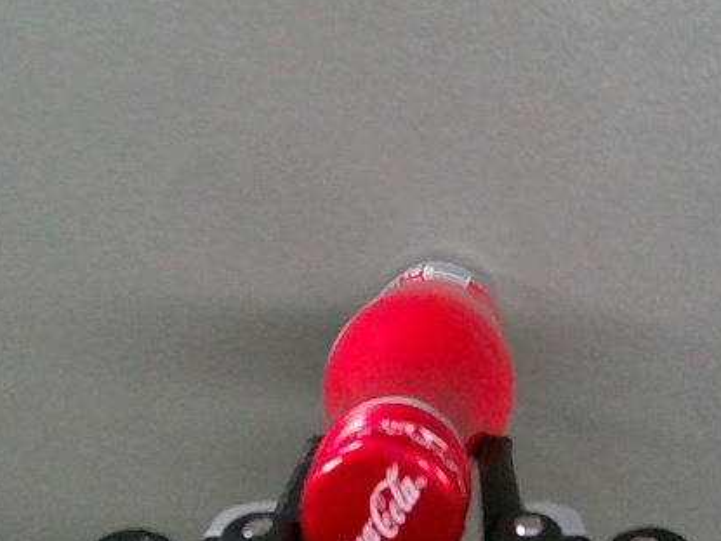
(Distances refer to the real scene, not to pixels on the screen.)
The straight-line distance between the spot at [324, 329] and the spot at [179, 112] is 11 centimeters.
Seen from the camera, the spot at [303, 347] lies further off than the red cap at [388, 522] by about 21 centimeters.
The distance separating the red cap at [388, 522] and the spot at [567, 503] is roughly 23 centimeters.
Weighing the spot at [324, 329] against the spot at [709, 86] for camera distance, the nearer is the spot at [709, 86].
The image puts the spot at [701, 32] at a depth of 25 centimeters.
